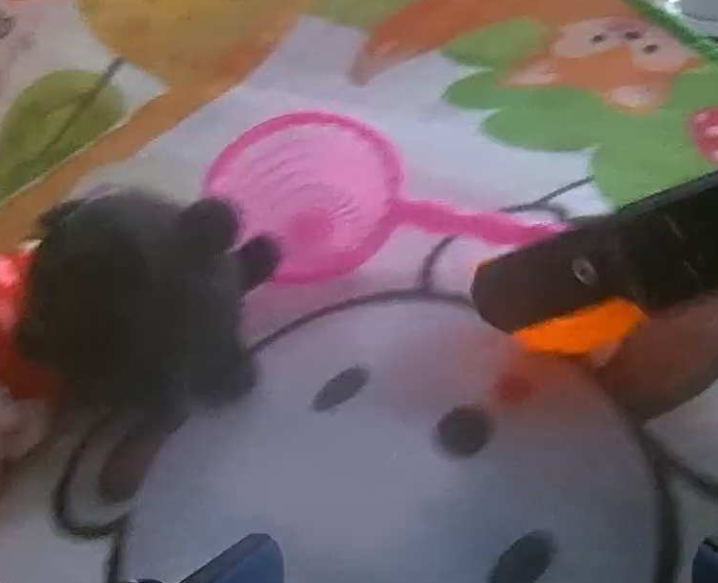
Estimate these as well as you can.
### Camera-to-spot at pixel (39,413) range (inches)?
9.7

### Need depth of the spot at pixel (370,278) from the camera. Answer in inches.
11.1

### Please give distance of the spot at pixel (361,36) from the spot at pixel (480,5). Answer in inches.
3.4

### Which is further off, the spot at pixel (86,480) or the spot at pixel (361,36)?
spot at pixel (361,36)

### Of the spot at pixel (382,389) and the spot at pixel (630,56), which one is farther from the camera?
spot at pixel (630,56)

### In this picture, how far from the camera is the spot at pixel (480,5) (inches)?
18.6

